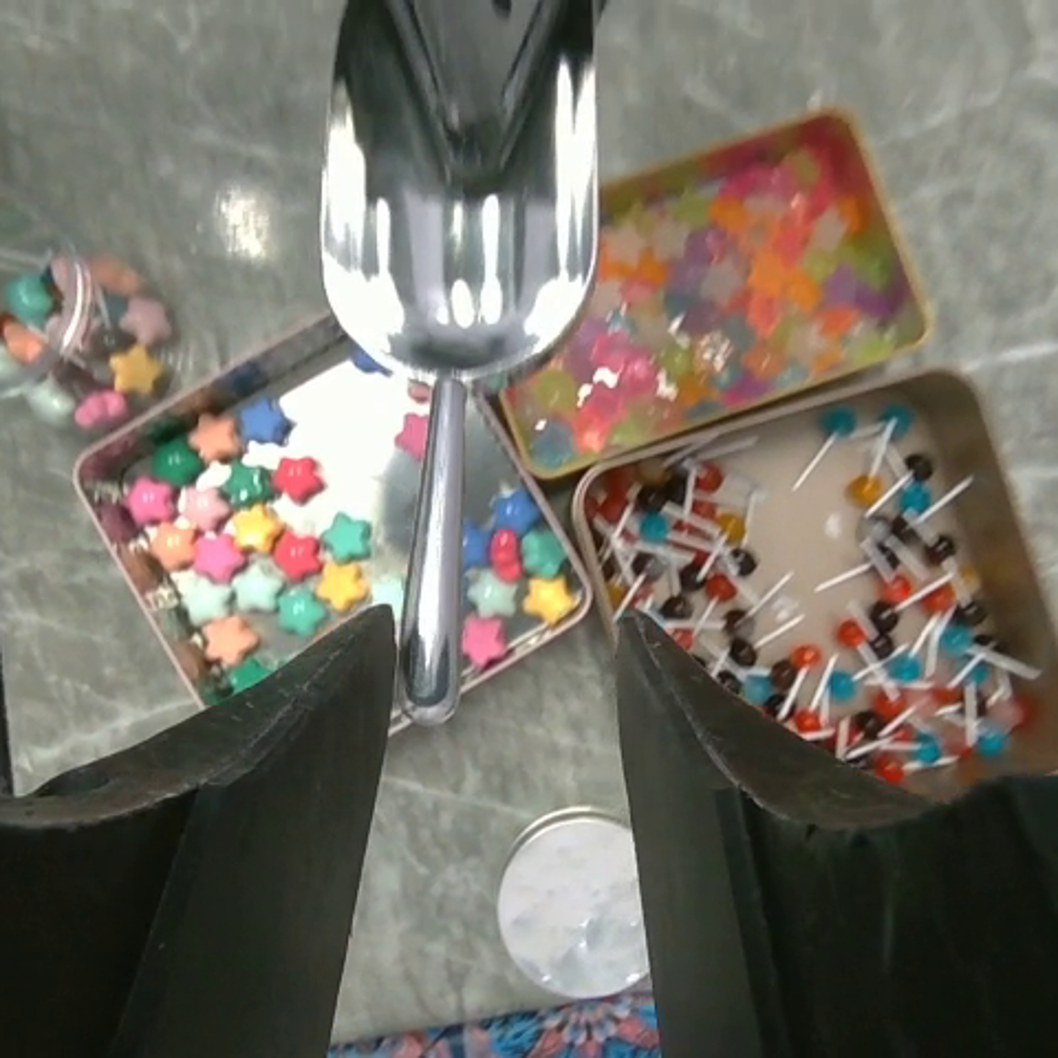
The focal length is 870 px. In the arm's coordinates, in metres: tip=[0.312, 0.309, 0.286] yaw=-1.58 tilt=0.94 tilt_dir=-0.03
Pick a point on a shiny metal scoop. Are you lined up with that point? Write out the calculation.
Shiny metal scoop: at (459, 276)
Spot straight below the gripper: (511, 599)
Offset right in the picture ≈ -0.010 m
Offset up in the picture ≈ 0.075 m
Picture right, in the arm's axes = (cos(yaw), sin(yaw)) = (cos(-1.58), sin(-1.58)) = (-0.009, -1.000)
Picture up, in the arm's axes = (-sin(yaw), cos(yaw)) = (1.000, -0.009)
Move = offset right × picture right + offset up × picture up = -0.010 × (-0.009, -1.000) + 0.075 × (1.000, -0.009) = (0.075, 0.009) m
Target = tip + move = (0.312, 0.309) + (0.075, 0.009) = (0.387, 0.318) m
Length of the move = √(0.075² + 0.009²) = 0.076 m
Lined up (within 0.02 m)? 0.076 ≥ 0.02, so no
